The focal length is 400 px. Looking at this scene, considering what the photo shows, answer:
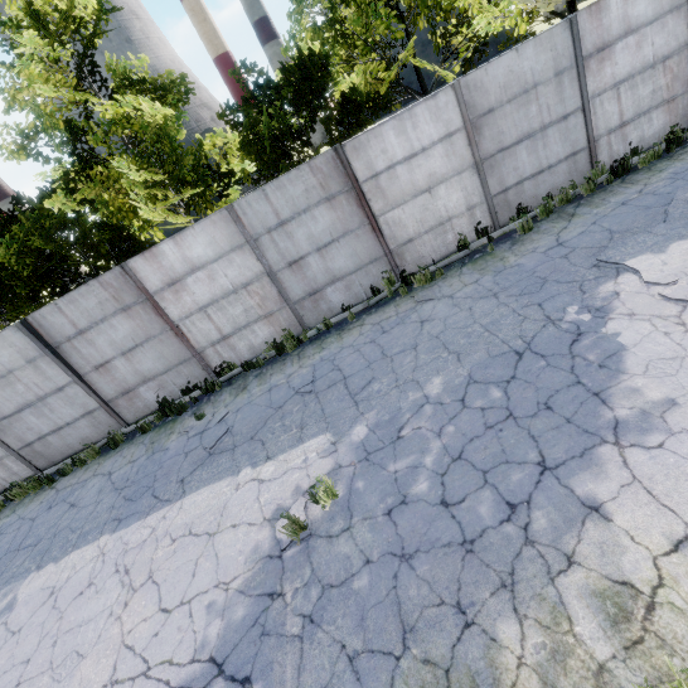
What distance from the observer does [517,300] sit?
7611mm

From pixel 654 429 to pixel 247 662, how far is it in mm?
5286

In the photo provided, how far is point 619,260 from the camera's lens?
692cm

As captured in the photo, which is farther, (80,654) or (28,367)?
(28,367)

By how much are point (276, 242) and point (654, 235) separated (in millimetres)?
7944

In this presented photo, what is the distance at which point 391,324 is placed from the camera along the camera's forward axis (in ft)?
30.3

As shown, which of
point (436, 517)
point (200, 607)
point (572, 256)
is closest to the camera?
point (436, 517)

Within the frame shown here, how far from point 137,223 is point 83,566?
30.9 feet

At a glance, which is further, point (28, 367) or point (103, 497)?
point (28, 367)

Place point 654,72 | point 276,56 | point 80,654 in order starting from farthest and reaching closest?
point 276,56
point 654,72
point 80,654

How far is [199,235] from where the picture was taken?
982 cm

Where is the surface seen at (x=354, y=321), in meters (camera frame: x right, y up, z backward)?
(0.30, 0.57, -10.26)

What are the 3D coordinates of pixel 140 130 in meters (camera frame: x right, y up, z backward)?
(-4.84, 5.13, -9.86)

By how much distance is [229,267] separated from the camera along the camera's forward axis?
1023cm

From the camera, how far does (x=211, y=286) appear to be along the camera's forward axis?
1037 centimetres

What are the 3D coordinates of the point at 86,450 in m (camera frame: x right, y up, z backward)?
(-6.70, -2.77, -11.03)

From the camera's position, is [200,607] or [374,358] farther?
[374,358]

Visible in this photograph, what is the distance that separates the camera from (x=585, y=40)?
877cm

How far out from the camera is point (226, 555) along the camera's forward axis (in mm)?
6108

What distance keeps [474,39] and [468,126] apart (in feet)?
27.9

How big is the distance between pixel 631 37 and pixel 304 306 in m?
10.1

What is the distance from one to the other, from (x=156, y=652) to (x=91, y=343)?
7.79 m

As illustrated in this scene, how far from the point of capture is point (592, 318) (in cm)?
624
